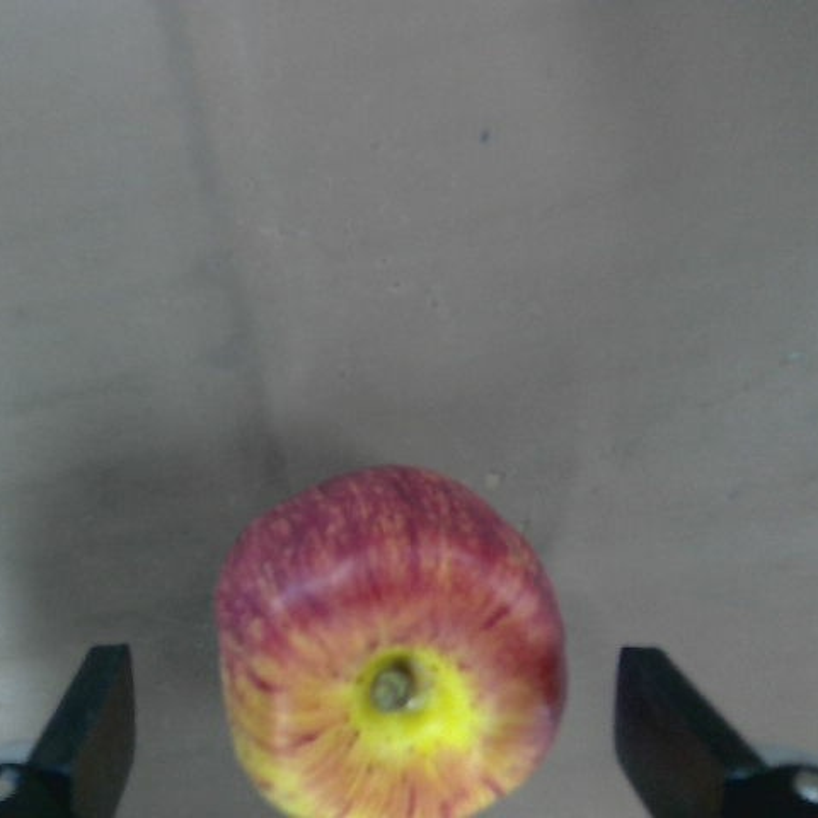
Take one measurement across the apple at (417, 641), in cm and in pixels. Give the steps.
True size ≈ 6.9 cm
Edges: (220, 641), (563, 641)
Size in pixels = 563 − 220 = 343 px
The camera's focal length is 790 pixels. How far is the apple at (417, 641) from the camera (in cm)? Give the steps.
Depth = focal length × true size ÷ size in pixels = 790 × 6.9 ÷ 343 = 15.9 cm
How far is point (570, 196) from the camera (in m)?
0.19
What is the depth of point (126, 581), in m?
0.21
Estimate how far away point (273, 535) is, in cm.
16.6
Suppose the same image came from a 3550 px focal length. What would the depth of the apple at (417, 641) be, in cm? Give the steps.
Depth = focal length × true size ÷ size in pixels = 3550 × 6.9 ÷ 343 = 71.4 cm
